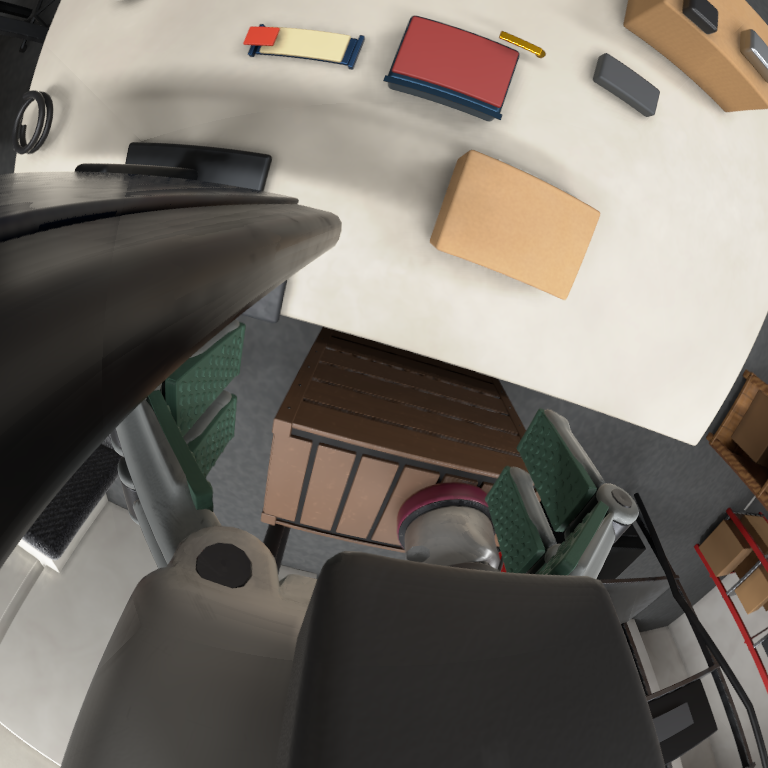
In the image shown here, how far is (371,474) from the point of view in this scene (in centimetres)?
57.4

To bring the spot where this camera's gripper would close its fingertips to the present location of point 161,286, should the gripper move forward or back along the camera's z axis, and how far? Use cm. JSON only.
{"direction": "back", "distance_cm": 8.2}

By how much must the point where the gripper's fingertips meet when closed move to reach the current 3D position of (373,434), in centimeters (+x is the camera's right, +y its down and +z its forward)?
(-1.6, 6.6, 43.8)

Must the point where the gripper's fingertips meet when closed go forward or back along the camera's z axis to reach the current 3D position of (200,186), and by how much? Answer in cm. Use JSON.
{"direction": "forward", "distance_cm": 3.1}

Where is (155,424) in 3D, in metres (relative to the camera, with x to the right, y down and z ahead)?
(-0.047, 0.008, 0.063)

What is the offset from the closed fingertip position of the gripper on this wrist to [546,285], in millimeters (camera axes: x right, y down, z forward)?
(221, -148, 304)

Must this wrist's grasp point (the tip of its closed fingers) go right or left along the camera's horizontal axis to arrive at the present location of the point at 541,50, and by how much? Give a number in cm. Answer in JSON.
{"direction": "right", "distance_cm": 20.8}

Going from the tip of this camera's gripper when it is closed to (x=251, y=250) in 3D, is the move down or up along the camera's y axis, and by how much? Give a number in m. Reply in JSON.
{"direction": "up", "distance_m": 0.053}

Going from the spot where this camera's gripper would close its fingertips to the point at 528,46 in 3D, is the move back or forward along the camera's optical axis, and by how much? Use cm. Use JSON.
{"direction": "forward", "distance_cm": 15.7}

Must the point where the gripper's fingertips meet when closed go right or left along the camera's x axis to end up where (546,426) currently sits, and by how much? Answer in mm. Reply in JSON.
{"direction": "right", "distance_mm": 61}

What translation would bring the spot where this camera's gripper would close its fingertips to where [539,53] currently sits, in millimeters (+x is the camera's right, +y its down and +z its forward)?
(205, -448, 161)

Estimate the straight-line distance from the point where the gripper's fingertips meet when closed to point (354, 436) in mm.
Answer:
425

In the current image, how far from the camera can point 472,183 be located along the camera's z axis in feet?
1.256

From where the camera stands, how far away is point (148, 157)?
1.359ft

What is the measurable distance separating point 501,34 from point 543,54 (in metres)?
0.062

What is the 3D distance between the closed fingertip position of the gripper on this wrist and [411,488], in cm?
48.3

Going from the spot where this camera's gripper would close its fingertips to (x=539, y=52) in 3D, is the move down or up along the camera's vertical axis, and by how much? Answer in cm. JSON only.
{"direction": "up", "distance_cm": 45.0}

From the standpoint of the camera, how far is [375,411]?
63.5cm

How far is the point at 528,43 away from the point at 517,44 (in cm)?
1.7
